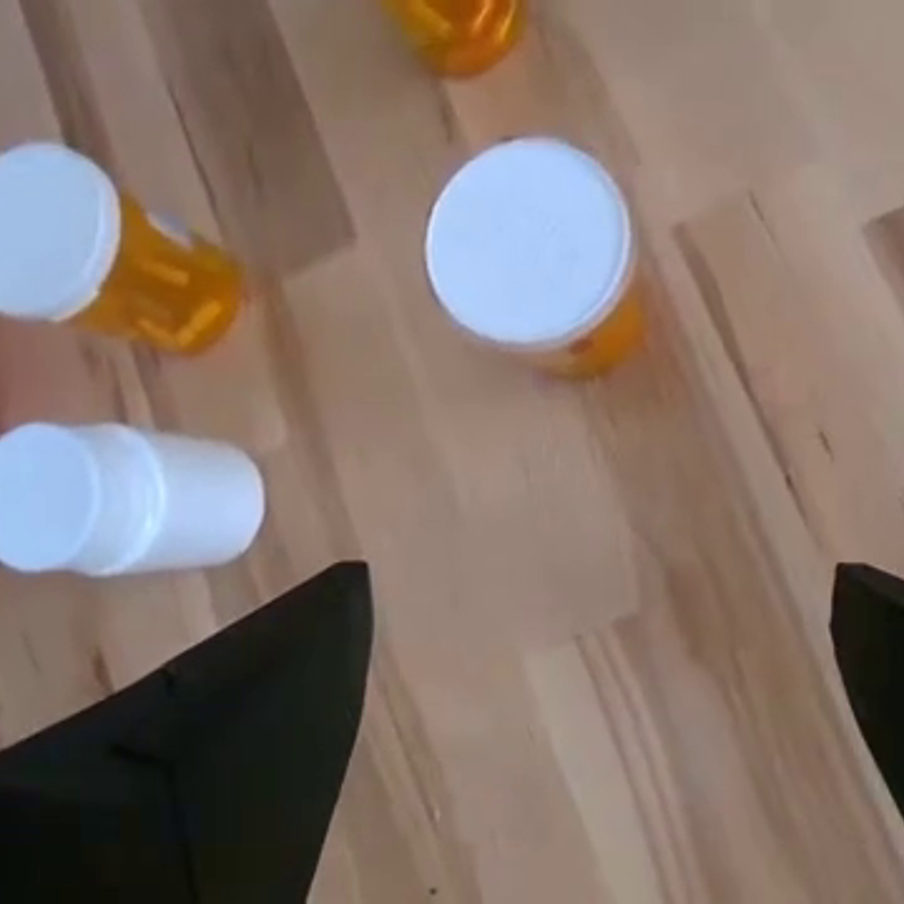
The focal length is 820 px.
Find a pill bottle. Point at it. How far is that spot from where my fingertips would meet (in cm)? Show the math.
Where the fingertips would meet: pixel (614, 594), depth ≈ 10.9 cm
Pill bottle: pixel (106, 498), depth ≈ 19.2 cm
Ahead = object depth − fingertip depth = 19.2 − 10.9 = 8.3 cm
Right of the fingertips ≈ -11.2 cm
Down from the fingertips ≈ -0.8 cm
Total distance = √(ahead² + right² + down²) = √(8.3² + (-11.2)² + (-0.8)²) = 14.0 cm
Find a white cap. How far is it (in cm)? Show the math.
Pixel: (531, 227)
Edges: (472, 333), (589, 157)
Size in the image = √((589 − 472)² + (333 − 157)²) = 211 px
True size ≈ 4.5 cm
Distance = focal length × true size / size in the image = 820 × 4.5 / 211 = 17.5 cm
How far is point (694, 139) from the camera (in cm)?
23.5
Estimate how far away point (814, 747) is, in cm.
21.4
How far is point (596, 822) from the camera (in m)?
0.225
